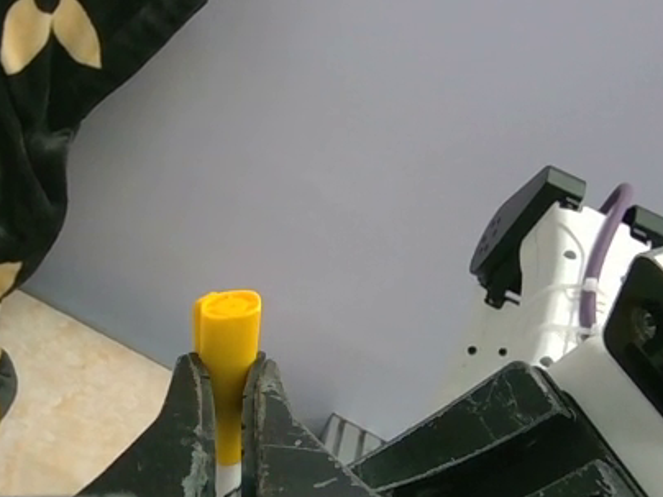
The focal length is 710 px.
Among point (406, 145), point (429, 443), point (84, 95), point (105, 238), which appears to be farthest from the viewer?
point (105, 238)

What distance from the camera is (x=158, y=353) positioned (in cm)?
88.5

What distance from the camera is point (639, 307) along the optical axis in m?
0.213

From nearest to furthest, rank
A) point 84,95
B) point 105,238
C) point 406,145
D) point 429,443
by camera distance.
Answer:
point 429,443, point 84,95, point 406,145, point 105,238

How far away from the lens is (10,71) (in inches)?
24.57

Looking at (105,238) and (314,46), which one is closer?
(314,46)

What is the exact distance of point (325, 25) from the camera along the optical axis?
30.05 inches

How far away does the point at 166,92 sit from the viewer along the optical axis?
0.801 meters

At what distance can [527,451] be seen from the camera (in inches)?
8.25

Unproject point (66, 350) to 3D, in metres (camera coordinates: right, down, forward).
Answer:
(-0.311, 0.119, 0.792)

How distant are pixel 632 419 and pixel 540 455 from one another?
31 mm

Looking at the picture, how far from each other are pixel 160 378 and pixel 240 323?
2.432 feet

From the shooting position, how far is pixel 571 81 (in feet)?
2.503

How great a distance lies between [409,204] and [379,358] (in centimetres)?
20.0

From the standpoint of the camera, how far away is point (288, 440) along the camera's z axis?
0.325 feet

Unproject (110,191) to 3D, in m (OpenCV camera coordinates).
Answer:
(-0.271, -0.071, 0.845)

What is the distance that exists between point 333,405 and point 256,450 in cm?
84.3

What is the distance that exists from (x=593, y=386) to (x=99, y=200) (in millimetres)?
732

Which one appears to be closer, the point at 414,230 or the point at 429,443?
the point at 429,443

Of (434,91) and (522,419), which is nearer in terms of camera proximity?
(522,419)

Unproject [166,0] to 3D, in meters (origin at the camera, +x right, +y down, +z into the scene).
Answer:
(-0.157, -0.234, 0.666)

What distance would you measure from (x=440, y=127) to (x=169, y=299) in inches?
15.27

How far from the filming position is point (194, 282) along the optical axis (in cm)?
87.8
